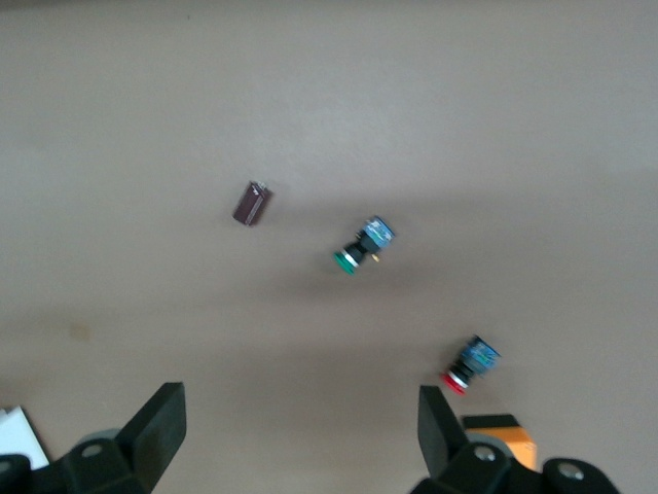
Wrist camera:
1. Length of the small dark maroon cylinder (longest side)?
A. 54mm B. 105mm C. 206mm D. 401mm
A. 54mm
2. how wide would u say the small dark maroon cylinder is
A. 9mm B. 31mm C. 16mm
B. 31mm
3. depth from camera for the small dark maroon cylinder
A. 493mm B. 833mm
A. 493mm
